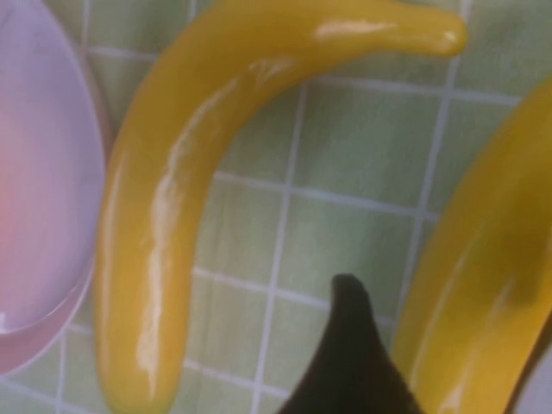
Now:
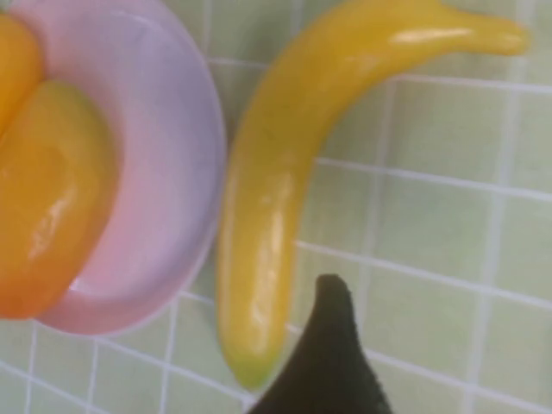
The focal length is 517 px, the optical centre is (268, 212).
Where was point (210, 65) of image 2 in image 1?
[90, 54]
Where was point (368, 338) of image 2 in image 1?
[278, 378]
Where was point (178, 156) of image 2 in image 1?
[56, 165]
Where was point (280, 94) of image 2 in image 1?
[162, 101]
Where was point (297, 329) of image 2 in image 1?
[200, 367]
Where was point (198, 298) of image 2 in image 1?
[89, 330]
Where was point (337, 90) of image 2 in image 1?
[231, 97]
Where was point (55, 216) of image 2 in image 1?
out of view
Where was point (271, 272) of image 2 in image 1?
[162, 310]
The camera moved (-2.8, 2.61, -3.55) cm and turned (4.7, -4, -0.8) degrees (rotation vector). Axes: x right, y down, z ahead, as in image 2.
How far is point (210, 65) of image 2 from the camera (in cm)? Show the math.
Same point in image 1: (90, 54)
Lens distortion: small
Without the rotation = (90, 54) rotated by (-4.7, 4, 0.8) degrees = (135, 100)
Disparity in x = 135 - 210 = -75 px
Pixels from centre = 135 - 268 = -133 px
Depth = (focal length × move right - pixels from centre × move ahead) / disparity = (517 × (-2.8) - (-133) × (-3.55)) / (-75) = (-1447.6 - 472.15) / (-75) = -1919.75 / (-75) = 25.6 cm
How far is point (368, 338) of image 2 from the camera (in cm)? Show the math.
Same point in image 1: (278, 378)
Lens distortion: small
Without the rotation = (278, 378) rotated by (-4.7, 4, 0.8) degrees = (312, 427)
Disparity in y = 427 - 338 = 89 px
Pixels from centre = 427 - 212 = 215 px
Depth = (focal length × move down - pixels from centre × move ahead) / disparity = (517 × 2.61 - 215 × (-3.55)) / 89 = (1349.37 - (-763.25)) / 89 = 2112.62 / 89 = 23.7 cm
